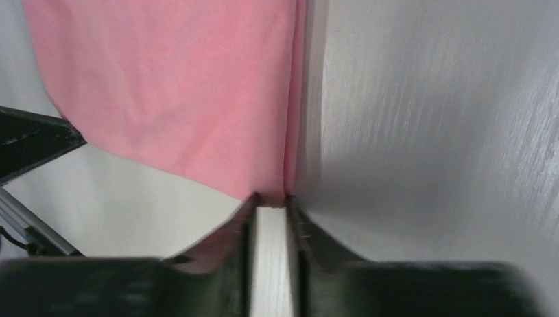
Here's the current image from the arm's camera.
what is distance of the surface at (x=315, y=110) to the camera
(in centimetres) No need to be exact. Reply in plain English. Looks like 13 centimetres.
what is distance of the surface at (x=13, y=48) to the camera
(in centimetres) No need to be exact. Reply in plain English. Looks like 30 centimetres.
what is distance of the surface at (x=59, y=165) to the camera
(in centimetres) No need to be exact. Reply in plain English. Looks like 33 centimetres.
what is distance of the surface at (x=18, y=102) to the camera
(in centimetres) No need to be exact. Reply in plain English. Looks like 34 centimetres.
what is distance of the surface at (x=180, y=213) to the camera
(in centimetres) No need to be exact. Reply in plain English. Looks like 21 centimetres.
